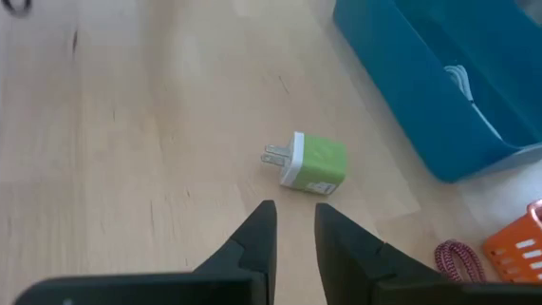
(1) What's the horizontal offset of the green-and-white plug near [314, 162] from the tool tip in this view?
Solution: 0.016 m to the right
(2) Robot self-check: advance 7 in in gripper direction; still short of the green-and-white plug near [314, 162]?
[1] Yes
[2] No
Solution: 2
